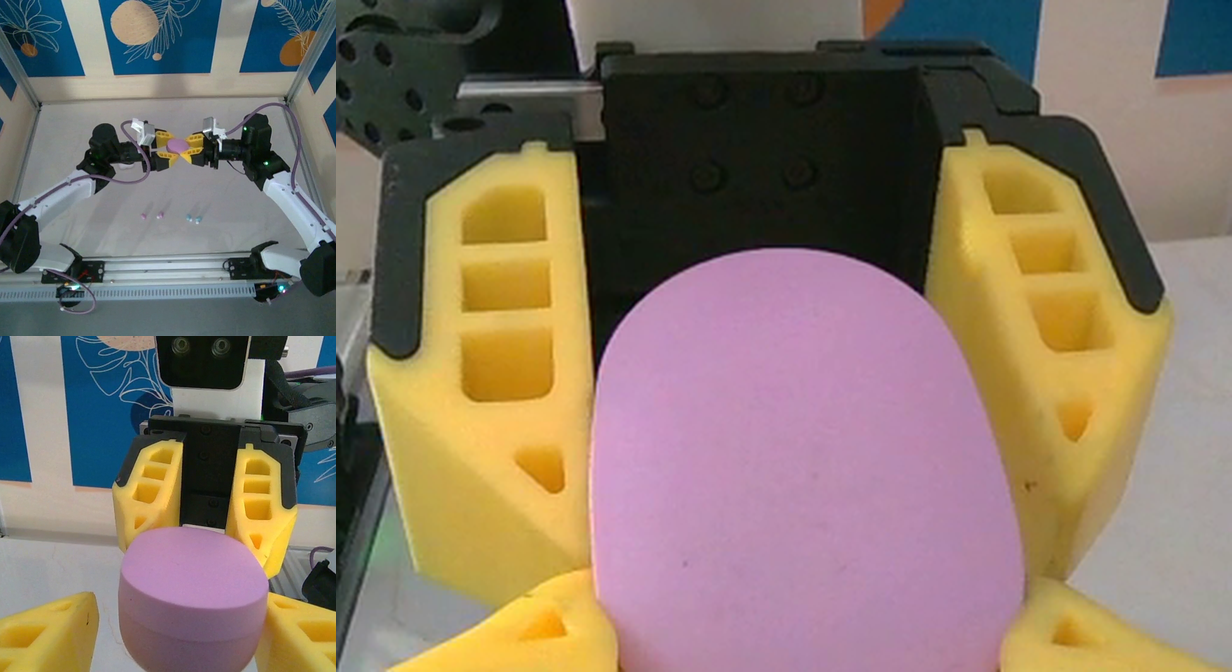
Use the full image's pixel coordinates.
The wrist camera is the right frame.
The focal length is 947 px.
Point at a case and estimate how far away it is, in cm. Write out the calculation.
Pixel: (797, 494)
Edges: (600, 598), (1004, 469)
Apparent size = √((1004 - 600)² + (598 - 469)²) = 424 px
True size ≈ 3.8 cm
Depth = focal length · true size / apparent size = 947 · 3.8 / 424 = 8.5 cm
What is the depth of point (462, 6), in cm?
23.8
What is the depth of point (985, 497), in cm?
8.7
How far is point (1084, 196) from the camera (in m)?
0.137
